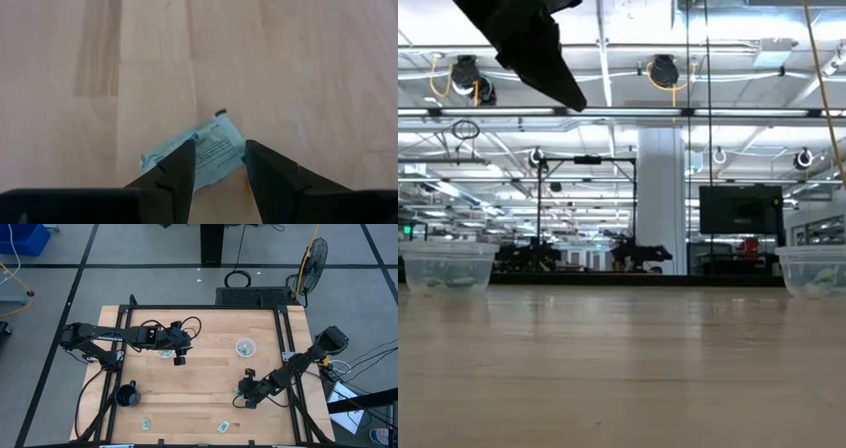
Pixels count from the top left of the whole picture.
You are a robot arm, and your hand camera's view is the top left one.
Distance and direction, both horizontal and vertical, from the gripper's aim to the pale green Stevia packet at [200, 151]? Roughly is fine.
left 1 centimeter; down 0 centimeters
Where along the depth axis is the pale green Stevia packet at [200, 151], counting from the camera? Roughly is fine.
11 centimeters
